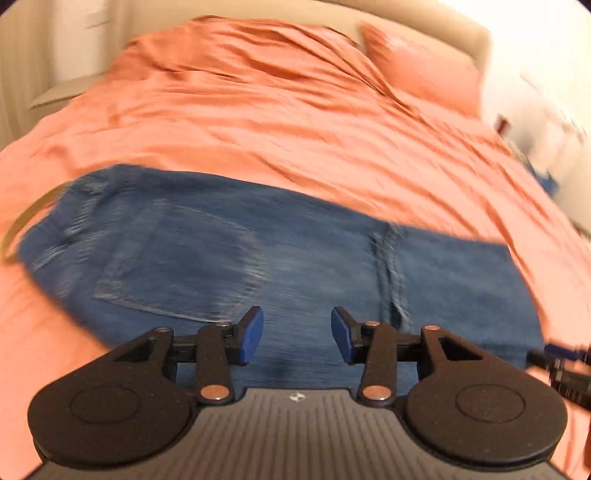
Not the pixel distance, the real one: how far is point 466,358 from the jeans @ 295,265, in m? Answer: 0.219
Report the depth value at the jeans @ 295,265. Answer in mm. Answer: 284
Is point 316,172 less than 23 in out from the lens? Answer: Yes.
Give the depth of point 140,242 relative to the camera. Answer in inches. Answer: 9.3
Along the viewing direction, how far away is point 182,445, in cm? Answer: 4.0
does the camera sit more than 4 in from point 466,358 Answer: No.
